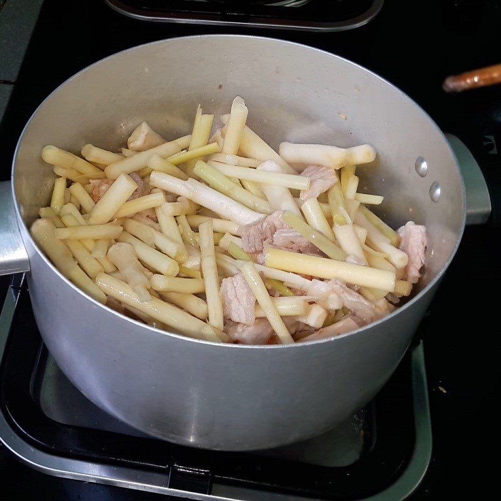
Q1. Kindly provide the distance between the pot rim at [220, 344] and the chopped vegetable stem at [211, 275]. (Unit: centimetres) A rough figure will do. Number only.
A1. 10

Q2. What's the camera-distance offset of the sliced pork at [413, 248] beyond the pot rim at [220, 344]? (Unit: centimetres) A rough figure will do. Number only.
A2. 11

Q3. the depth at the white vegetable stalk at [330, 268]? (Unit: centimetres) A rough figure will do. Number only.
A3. 46

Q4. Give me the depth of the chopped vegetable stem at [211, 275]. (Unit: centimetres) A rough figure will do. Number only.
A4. 46

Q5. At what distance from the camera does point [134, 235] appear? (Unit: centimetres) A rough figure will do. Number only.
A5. 49

